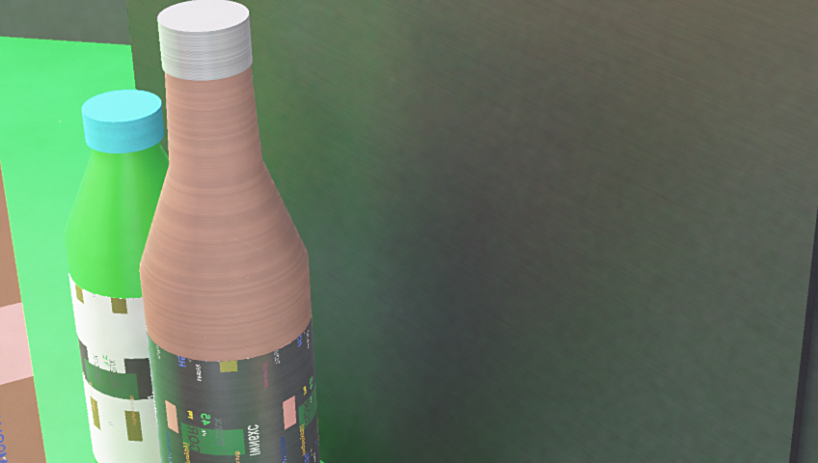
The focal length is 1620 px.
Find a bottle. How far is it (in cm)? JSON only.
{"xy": [224, 263], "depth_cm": 55.0}
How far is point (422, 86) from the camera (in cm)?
55.2
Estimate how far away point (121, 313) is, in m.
0.63
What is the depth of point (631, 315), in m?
0.50
